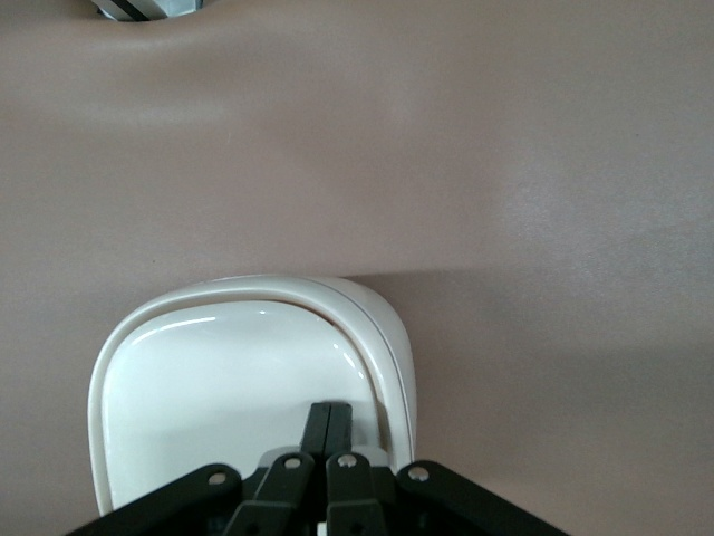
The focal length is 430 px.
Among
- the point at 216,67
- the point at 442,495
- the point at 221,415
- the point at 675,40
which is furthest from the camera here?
the point at 216,67

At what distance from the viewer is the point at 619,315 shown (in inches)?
10.46

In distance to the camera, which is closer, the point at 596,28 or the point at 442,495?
the point at 442,495

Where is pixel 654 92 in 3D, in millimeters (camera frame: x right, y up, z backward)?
(179, 109, -261)

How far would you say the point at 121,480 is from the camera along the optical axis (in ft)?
0.55

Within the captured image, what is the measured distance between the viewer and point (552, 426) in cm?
27.3

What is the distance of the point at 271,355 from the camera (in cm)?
15.6

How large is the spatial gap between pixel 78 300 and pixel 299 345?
26.8 cm

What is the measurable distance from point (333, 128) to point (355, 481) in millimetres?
246

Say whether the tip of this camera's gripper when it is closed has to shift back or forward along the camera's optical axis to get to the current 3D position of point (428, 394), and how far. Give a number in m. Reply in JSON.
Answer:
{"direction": "forward", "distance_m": 0.132}

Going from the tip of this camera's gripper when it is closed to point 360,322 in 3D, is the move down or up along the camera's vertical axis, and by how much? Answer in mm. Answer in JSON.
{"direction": "up", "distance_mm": 33}

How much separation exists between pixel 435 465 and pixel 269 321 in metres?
0.08

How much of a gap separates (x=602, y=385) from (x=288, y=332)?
0.22 meters

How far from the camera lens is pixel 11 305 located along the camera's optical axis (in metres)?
0.34

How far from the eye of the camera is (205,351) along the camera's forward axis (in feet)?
0.52

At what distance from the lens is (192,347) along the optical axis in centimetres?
16.0

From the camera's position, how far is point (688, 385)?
259mm

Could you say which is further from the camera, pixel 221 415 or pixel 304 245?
pixel 304 245

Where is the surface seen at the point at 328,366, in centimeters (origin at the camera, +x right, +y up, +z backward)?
(-1.2, -3.5, -15.3)

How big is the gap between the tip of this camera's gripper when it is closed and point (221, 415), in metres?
0.04

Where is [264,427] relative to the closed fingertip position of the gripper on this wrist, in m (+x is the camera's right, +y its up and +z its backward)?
(-0.026, -0.005, -0.002)

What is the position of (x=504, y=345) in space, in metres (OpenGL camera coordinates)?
(0.092, -0.050, -0.278)

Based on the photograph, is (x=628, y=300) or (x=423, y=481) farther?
(x=628, y=300)

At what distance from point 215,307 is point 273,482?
79mm

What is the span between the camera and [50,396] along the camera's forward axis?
1.113ft

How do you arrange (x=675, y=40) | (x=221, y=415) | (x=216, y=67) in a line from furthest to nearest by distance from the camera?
(x=216, y=67), (x=675, y=40), (x=221, y=415)

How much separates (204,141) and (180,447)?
22.4cm
